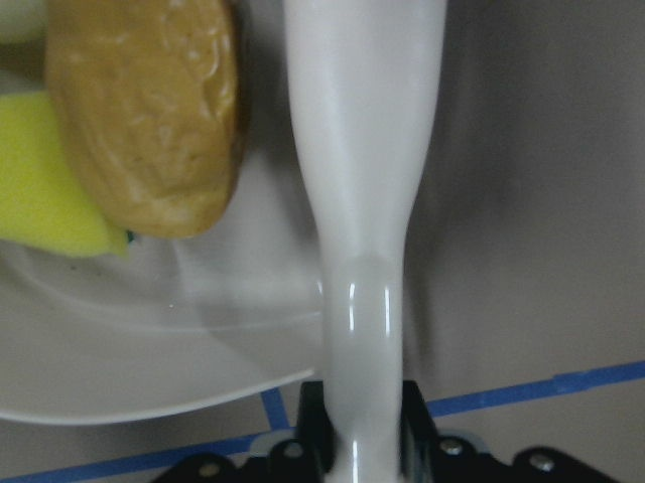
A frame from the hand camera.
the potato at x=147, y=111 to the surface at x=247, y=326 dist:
10.4 cm.
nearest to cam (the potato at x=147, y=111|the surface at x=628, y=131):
The potato at x=147, y=111.
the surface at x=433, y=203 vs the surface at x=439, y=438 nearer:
The surface at x=439, y=438.
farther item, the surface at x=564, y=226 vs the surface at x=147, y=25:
The surface at x=564, y=226.
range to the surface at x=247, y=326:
20.3 cm.
